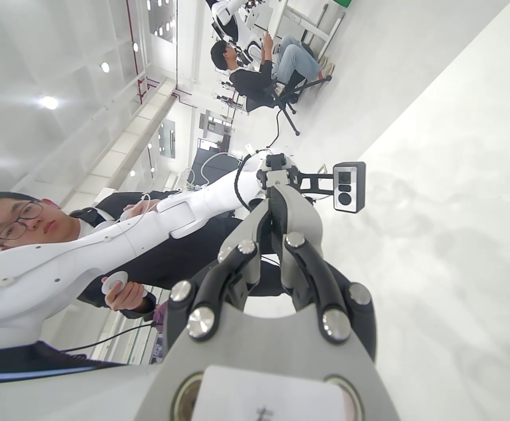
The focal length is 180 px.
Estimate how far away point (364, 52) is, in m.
1.456
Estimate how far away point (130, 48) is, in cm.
451.5
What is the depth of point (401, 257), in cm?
27.2
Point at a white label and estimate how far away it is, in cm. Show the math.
Location: (231, 394)
Edge pixels: (199, 393), (342, 393)
Span in pixels = 342 - 199 = 143 px
True span ≈ 3.5 cm
Distance from the camera = focal length * true span / span in pixels = 180 * 3.5 / 143 = 4.4 cm
